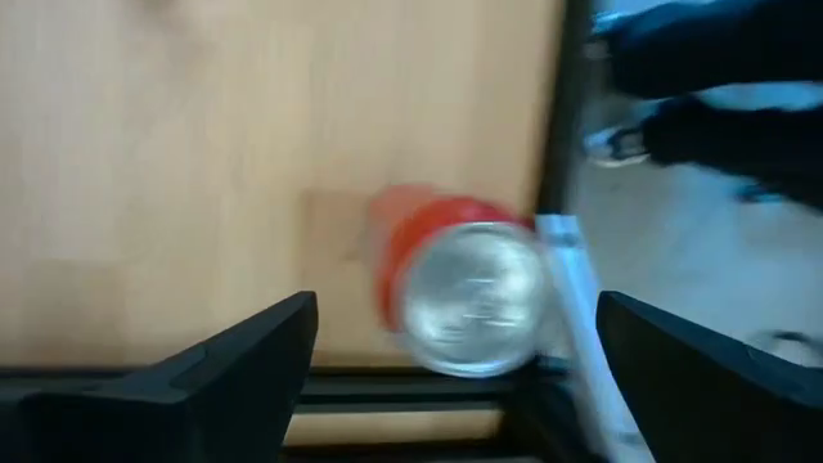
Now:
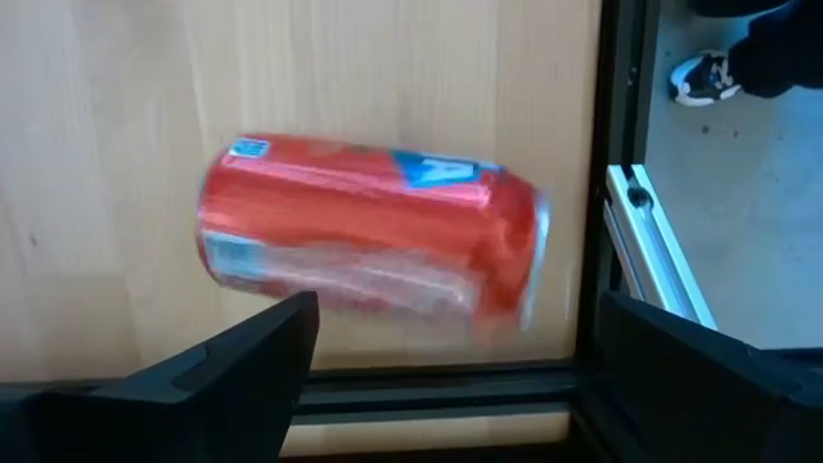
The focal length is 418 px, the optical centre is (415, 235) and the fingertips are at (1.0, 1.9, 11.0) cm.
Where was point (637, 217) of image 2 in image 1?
[569, 257]
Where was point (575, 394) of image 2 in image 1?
[509, 394]
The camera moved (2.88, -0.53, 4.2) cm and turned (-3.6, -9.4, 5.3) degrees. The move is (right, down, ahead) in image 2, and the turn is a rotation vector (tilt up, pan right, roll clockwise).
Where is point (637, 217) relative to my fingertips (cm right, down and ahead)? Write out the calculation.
Match in image 1: (569, 257)
Lens distortion: small, but there's too little parallax to triangulate reliably
Estimated depth ≈ 19.9 cm
Right of the camera = (x - centre x) * depth / focal length = (637 - 415) * 19.9 / 418 = 10.6 cm
Down from the camera = (y - centre y) * depth / focal length = (217 - 235) * 19.9 / 418 = -0.9 cm
Offset = (right, down, depth) - fingertips = (10.6, -0.9, 19.9) - (1.0, 1.9, 11.0) = (9.6, -2.8, 8.9) cm
Between the fingers? no
